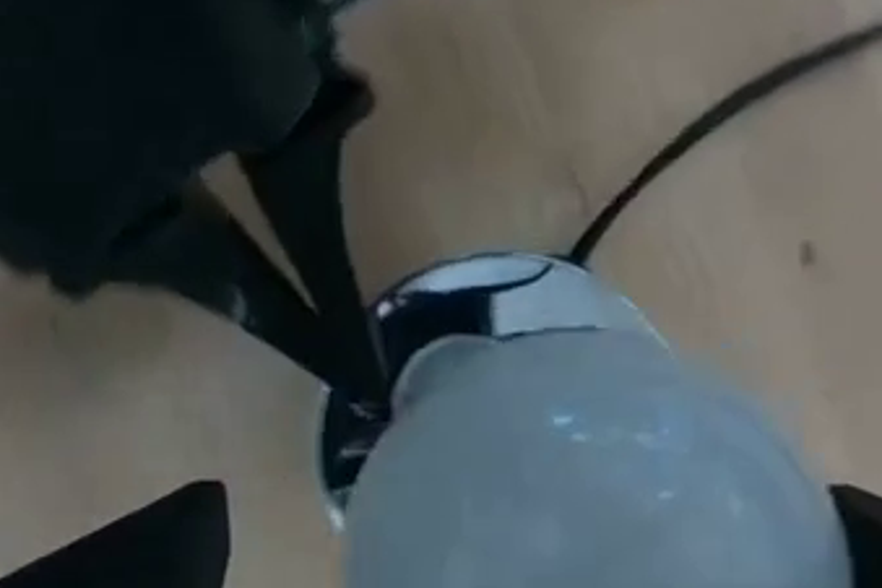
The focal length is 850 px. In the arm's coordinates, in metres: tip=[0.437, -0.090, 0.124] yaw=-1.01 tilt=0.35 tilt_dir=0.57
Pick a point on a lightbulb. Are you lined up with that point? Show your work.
Lightbulb: pixel (599, 573)
Spot straight below the gripper: (520, 505)
Error right in the image ≈ 0.006 m
Error up in the image ≈ -0.003 m
Image right, in the arm's axes = (cos(yaw), sin(yaw)) = (cos(-1.01), sin(-1.01)) = (0.532, -0.847)
Image up, in the arm's axes = (-sin(yaw), cos(yaw)) = (0.847, 0.532)
Move = error right * image right + error up * image up = 0.006 * (0.532, -0.847) + (-0.003) * (0.847, 0.532) = (0.001, -0.007) m
New position = tip + move = (0.437, -0.090) + (0.001, -0.007) = (0.438, -0.097) m
Distance to move = sqrt(0.001^2 + (-0.007)^2) = 0.007 m
Lined up (within 0.02 m)? 0.007 < 0.02, so yes
